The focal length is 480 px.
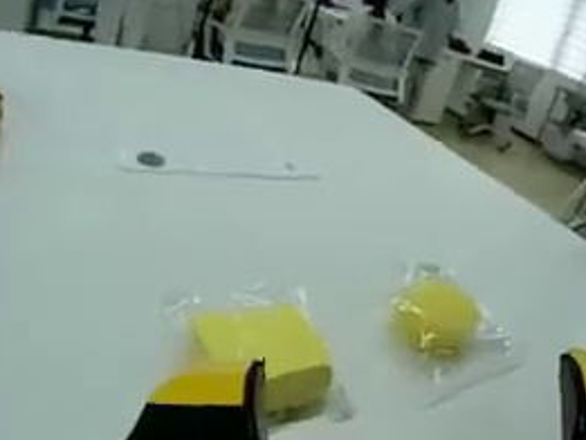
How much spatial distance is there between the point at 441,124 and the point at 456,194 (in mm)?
4041

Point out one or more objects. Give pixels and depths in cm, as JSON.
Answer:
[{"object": "square block", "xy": [263, 349], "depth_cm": 33.2}, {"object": "round block", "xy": [434, 315], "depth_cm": 41.5}, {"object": "thin white strip", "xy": [214, 162], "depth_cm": 67.7}]

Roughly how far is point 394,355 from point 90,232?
0.314 meters

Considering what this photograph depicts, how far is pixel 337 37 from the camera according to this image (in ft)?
10.548

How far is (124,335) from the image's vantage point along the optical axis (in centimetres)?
35.8

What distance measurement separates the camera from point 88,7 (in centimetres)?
271.6

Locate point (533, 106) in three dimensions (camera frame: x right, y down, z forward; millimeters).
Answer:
(2565, -1194, 4540)

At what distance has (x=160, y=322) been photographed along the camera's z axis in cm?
38.2

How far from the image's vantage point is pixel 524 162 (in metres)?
4.113

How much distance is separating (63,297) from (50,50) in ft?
2.490

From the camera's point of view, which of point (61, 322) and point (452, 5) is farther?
point (452, 5)

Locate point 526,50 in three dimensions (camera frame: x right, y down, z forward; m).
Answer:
(2.674, -1.954, 4.783)

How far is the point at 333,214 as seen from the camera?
0.631 metres

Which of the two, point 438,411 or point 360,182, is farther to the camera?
point 360,182

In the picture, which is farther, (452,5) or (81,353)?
(452,5)

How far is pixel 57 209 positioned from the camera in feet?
1.529

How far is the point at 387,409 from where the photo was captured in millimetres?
356

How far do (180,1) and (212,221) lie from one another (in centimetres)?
295.2
